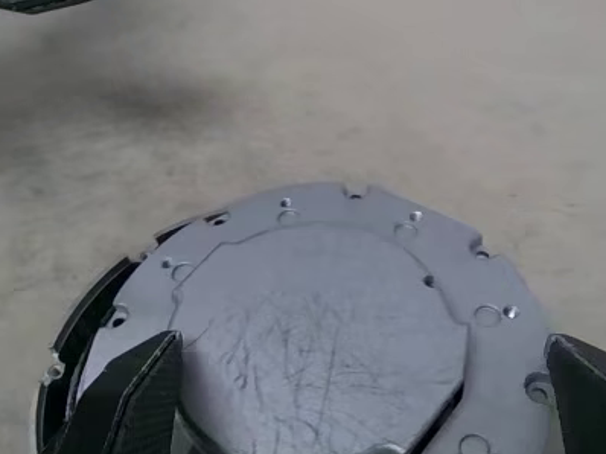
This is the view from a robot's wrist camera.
distance between point (424,105) and point (536,351) (inches):
4
nearer of point (186,61) and the grey lid seen at (329,375):
grey lid seen at (329,375)
point (236,360) distance from lens (inches):
4
